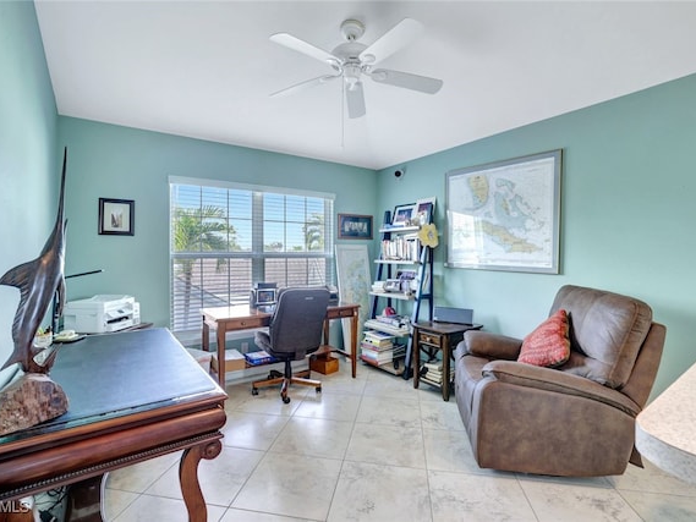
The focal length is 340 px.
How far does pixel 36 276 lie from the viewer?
3.04 ft

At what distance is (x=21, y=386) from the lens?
835 millimetres

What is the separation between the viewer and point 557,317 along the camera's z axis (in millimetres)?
2313

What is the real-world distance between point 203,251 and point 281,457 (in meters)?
2.08

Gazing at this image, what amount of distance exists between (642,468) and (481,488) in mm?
1046

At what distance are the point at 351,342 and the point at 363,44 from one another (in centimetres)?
265

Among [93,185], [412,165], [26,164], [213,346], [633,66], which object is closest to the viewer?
[26,164]

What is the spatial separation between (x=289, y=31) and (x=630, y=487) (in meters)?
3.13

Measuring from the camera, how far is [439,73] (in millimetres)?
2257

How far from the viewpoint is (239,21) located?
177cm

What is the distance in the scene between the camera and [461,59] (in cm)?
210

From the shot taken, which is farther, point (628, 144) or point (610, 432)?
point (628, 144)

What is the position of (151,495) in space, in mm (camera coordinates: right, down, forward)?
(-1050, 1250, 1764)

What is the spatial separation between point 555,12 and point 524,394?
6.48 feet

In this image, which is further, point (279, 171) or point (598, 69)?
point (279, 171)

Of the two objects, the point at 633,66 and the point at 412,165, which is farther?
the point at 412,165

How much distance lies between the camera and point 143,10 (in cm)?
169

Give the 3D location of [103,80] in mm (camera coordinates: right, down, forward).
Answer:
(-1652, -1220, 2224)

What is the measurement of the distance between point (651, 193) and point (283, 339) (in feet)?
9.28

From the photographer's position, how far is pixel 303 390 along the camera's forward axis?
3.17 metres

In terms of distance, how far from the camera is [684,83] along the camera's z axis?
216 cm

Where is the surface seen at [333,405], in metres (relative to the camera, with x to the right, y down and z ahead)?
(-0.13, 1.22, 2.86)

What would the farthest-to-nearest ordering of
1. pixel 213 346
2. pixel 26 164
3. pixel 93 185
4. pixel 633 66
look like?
1. pixel 213 346
2. pixel 93 185
3. pixel 633 66
4. pixel 26 164
